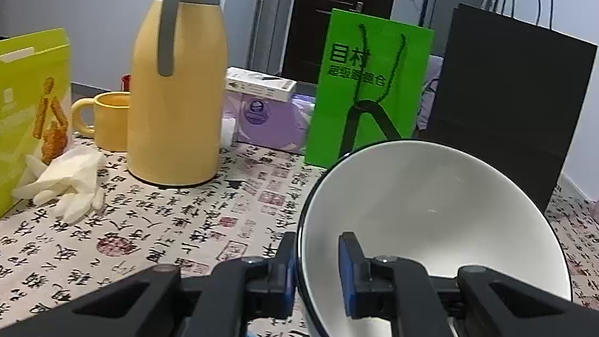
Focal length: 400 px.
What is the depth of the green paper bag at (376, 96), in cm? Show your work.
Physical size: about 17.9 cm
Edges: (317, 85), (418, 105)
Apparent size = sqrt((418 - 317)^2 + (105 - 85)^2) = 103 px
Depth = focal length * physical size / apparent size = 400 * 17.9 / 103 = 69.5 cm
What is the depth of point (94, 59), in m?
3.042
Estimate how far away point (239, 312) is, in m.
0.075
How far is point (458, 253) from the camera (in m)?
0.184
